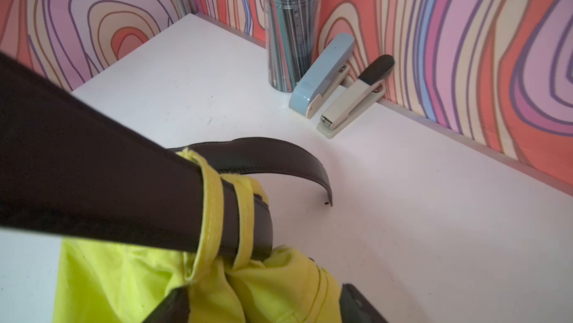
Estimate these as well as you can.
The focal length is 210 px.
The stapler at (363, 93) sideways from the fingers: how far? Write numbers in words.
Six inches right.
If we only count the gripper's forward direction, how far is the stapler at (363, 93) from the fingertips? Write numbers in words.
Twelve inches.
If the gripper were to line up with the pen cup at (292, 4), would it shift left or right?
Right.
